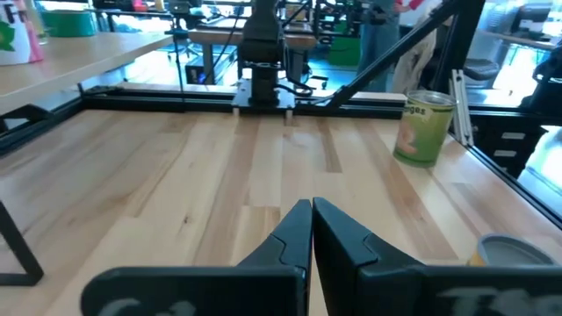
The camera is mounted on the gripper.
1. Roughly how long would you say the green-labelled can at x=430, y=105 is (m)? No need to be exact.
about 0.11 m
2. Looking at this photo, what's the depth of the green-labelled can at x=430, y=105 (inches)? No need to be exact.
about 15 in
